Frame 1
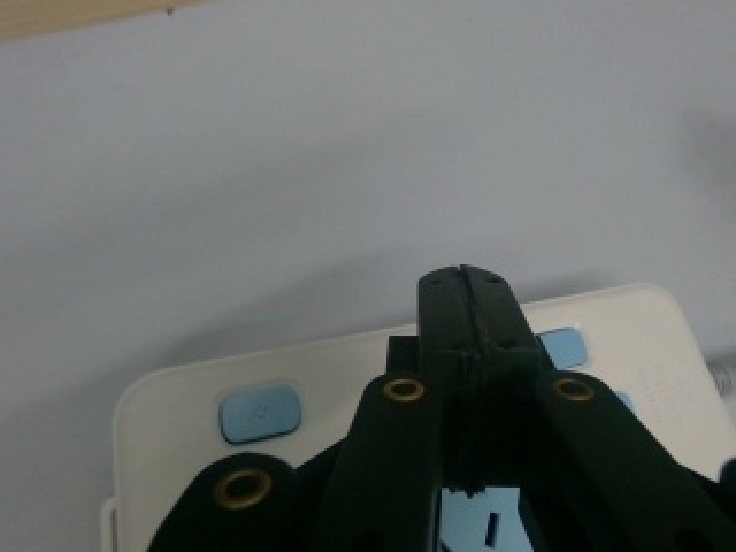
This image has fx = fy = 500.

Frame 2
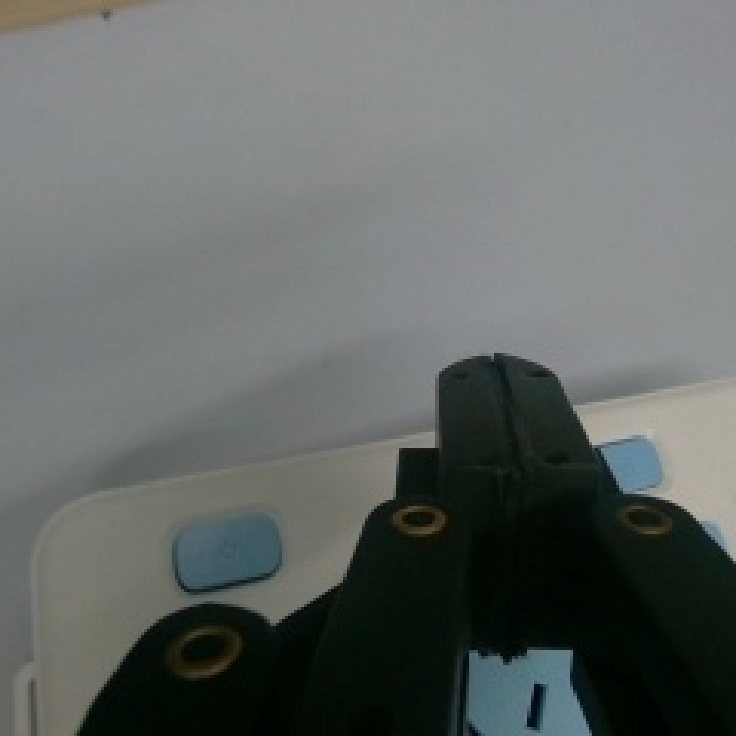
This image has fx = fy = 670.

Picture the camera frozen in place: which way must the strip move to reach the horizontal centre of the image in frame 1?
left
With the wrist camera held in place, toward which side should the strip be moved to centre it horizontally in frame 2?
left
